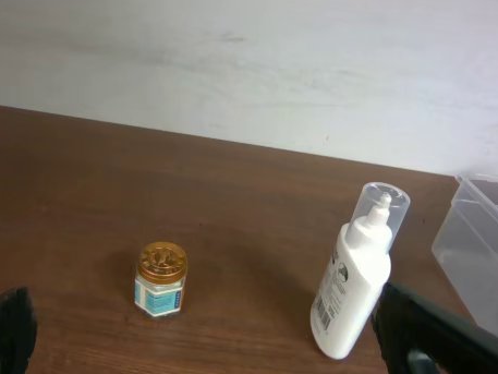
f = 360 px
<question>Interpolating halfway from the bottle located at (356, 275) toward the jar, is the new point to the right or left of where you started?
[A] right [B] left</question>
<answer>[B]</answer>
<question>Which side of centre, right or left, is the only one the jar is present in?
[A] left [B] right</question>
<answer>[A]</answer>
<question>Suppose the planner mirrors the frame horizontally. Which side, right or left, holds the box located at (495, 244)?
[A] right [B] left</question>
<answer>[B]</answer>
